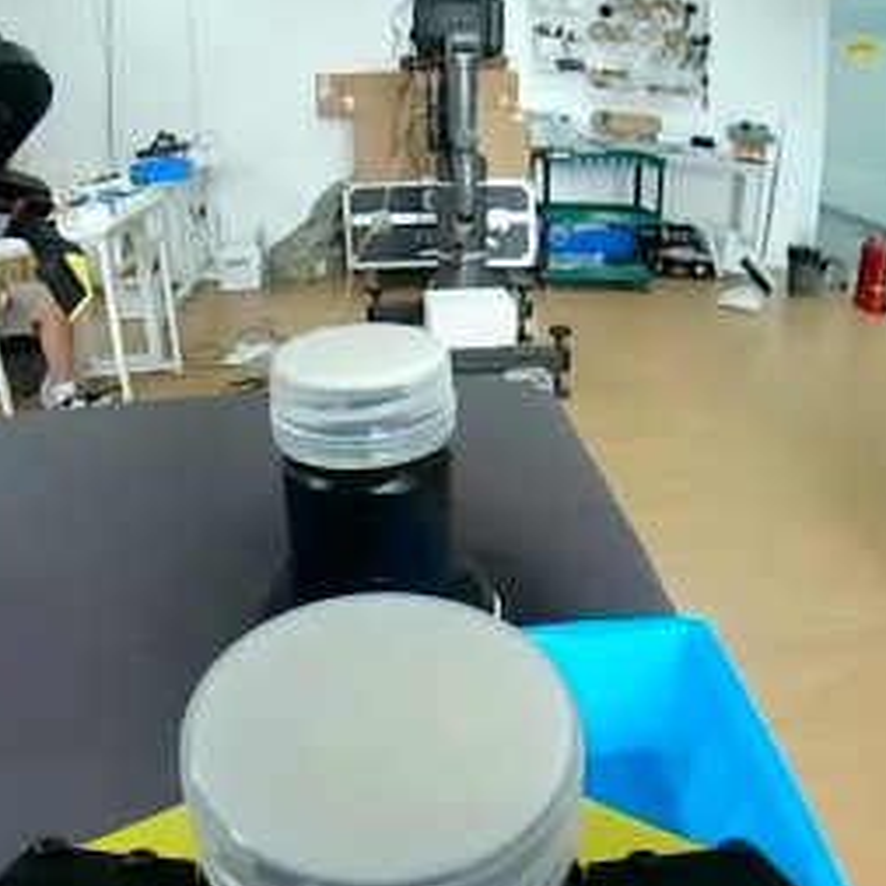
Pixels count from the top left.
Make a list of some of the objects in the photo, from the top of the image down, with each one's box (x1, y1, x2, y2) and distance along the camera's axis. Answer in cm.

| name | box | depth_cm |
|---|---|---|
| cardboard box | [319, 63, 529, 182] | 345.6 |
| white table | [56, 186, 186, 403] | 226.2 |
| white storage bin | [214, 245, 263, 291] | 381.3 |

